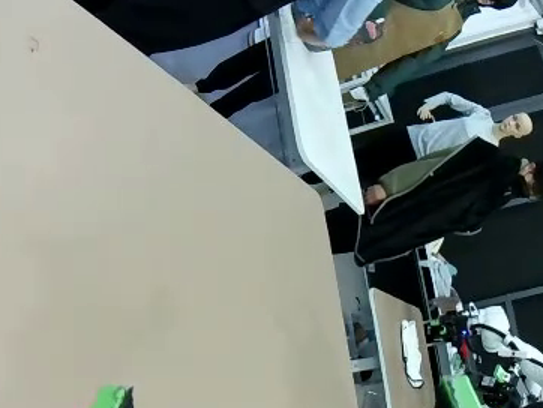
Input: Pixel (491, 279) — depth? Give it in cm.
Output: 485.1 cm.
Input: How far does pixel (321, 116) lie from the point of view of this shot? Give it in cm.
Output: 162.9 cm.
Input: Camera distance of pixel (36, 381)? Give it in cm.
Output: 41.9 cm.
Input: Please report the distance between the lens and pixel (525, 119). Give it in cm.
Output: 315.1 cm.
Input: please estimate depth for pixel (206, 170)
Give it in cm.
Output: 82.1 cm.
Input: Where along the depth axis is pixel (282, 260), counting from the camera? Give it in cm.
Output: 100.5 cm.
